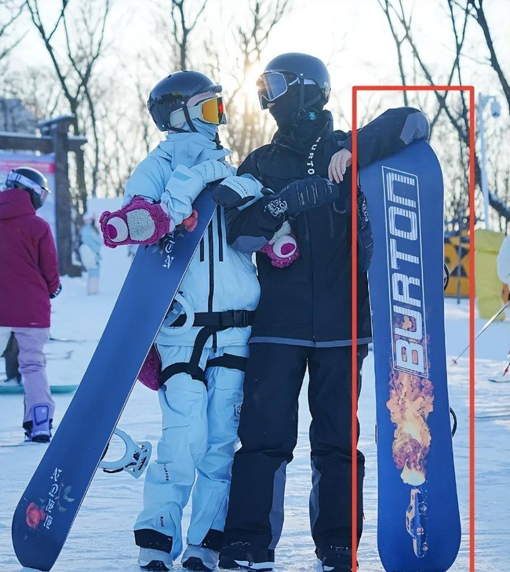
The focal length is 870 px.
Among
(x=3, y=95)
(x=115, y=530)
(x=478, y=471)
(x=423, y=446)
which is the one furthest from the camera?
(x=3, y=95)

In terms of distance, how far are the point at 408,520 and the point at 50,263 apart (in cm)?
334

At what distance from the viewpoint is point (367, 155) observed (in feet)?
9.53

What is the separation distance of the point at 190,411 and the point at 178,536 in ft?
1.43

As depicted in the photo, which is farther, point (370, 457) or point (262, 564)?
point (370, 457)

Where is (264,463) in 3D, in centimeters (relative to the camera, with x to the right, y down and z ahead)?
(3, 60, 294)

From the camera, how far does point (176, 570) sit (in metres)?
2.96

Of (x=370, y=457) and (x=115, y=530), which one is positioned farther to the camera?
(x=370, y=457)

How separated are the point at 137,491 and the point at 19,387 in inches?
136

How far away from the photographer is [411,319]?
289cm

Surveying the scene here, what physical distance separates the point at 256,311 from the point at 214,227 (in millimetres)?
336

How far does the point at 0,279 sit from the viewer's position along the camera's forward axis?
5.38 meters

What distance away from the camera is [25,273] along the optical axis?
538 cm

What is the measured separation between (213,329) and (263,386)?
0.89ft

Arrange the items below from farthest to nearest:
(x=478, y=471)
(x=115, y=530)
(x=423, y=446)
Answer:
(x=478, y=471) > (x=115, y=530) > (x=423, y=446)

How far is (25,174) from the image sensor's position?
547cm

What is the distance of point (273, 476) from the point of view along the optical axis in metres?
2.94

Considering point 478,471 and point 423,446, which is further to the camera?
point 478,471

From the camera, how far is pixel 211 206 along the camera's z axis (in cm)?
308

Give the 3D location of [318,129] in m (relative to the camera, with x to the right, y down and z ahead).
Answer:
(0.23, -0.56, 3.11)

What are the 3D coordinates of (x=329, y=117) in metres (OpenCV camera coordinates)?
(0.27, -0.61, 3.15)

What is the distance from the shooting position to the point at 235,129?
23031mm

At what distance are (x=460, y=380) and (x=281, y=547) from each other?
4791 mm
